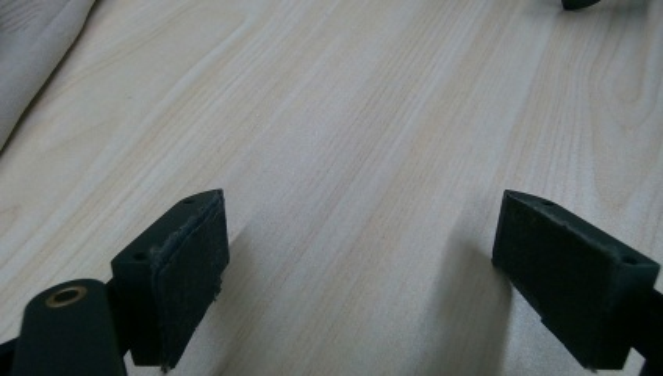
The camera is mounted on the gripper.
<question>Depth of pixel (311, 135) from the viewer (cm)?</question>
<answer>roughly 12.5 cm</answer>
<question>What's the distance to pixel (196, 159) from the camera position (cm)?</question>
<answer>roughly 12.0 cm</answer>
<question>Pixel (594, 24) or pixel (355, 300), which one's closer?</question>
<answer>pixel (355, 300)</answer>
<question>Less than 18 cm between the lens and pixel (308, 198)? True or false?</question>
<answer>true</answer>
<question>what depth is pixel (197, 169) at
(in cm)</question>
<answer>roughly 11.8 cm</answer>
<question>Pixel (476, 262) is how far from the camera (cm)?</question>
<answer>roughly 10.3 cm</answer>
